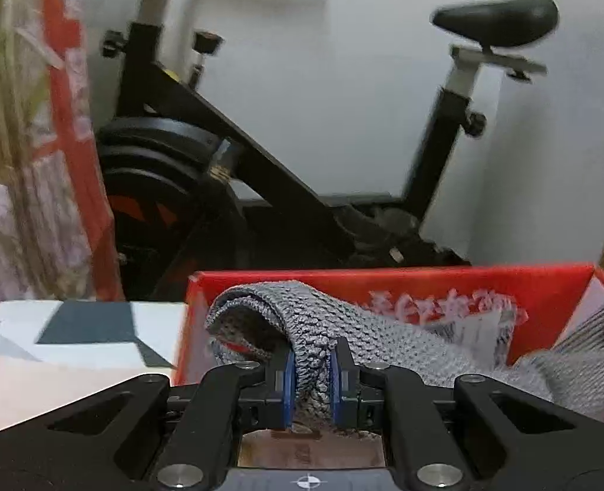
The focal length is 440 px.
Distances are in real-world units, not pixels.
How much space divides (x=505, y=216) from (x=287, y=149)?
23.09 inches

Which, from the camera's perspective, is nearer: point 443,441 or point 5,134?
point 443,441

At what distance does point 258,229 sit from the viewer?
0.91 metres

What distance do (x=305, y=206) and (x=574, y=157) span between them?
1.844 feet

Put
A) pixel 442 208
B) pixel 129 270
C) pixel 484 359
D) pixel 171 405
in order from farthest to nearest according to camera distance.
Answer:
pixel 442 208, pixel 129 270, pixel 484 359, pixel 171 405

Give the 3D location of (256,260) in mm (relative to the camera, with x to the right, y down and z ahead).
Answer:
(-99, 33, 951)

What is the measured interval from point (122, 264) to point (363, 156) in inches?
25.14

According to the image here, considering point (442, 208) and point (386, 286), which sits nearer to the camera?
point (386, 286)

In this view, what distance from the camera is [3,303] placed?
1.399 feet

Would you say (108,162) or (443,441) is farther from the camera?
(108,162)

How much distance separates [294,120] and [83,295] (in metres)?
0.66

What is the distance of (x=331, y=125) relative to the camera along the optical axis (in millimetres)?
1062

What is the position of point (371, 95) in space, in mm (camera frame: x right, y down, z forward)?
(170, -367, 1030)

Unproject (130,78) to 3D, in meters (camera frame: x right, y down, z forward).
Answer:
(-0.311, -0.300, 0.714)

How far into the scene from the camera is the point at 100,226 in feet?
2.27

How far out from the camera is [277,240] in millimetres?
916

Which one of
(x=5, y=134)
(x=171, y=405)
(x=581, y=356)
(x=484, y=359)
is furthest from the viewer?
(x=5, y=134)

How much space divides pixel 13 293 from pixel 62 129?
248mm

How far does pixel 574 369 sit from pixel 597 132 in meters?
0.70

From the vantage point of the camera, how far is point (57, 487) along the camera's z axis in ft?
0.17

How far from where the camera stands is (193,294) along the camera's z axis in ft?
0.85

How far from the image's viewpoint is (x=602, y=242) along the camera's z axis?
66.6cm

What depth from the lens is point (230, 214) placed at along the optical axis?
2.798 ft
